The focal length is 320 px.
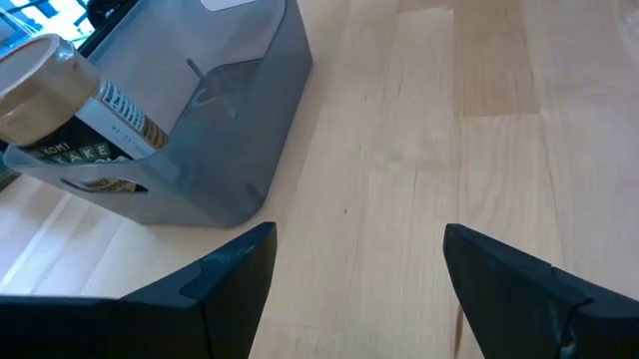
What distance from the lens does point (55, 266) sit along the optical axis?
0.240 metres

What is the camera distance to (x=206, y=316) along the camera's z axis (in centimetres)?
6.4

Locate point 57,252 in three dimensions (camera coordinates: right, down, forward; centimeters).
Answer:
(-20.5, 5.5, 24.8)

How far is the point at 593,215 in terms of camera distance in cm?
14.9

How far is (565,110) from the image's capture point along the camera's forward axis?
0.184m

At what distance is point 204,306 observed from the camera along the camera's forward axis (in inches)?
2.47

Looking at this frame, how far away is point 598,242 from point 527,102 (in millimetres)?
92

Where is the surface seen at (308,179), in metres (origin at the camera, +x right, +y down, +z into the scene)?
(-0.009, -0.002, 0.213)

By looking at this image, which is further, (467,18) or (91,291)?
(467,18)

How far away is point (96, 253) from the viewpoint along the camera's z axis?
234 millimetres

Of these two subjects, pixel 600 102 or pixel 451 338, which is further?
pixel 600 102

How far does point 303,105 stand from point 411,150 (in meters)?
0.099

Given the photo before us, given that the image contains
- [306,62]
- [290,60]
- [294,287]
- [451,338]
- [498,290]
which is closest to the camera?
[498,290]

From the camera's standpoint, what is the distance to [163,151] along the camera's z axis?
0.145 meters

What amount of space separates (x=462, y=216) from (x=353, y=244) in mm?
59

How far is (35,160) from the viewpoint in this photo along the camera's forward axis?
6.93 inches

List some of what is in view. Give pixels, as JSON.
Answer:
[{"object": "grey bin", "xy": [231, 111]}]

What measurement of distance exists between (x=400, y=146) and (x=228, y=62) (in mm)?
208
